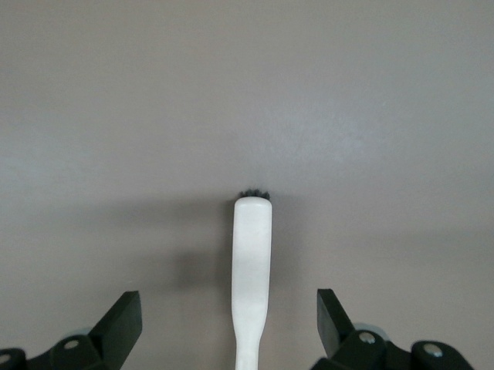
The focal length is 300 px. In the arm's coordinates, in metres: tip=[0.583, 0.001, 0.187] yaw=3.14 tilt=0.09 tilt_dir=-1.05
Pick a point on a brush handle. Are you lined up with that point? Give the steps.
Brush handle: at (251, 261)
Where the gripper would land: (243, 241)
Offset right in the image ≈ 0.007 m
Offset up in the image ≈ -0.021 m
Image right, in the arm's axes = (cos(yaw), sin(yaw)) = (cos(3.14), sin(3.14)) = (-1.000, 0.002)
Image up, in the arm's axes = (-sin(yaw), cos(yaw)) = (-0.002, -1.000)
Move = offset right * image right + offset up * image up = 0.007 * (-1.000, 0.002) + (-0.021) * (-0.002, -1.000) = (-0.007, 0.021) m
Goal = tip + move = (0.583, 0.001) + (-0.007, 0.021) = (0.576, 0.022) m
Length of the move = sqrt((-0.007)^2 + 0.021^2) = 0.022 m
Lined up (within 0.02 m)? 0.022 >= 0.02, so no
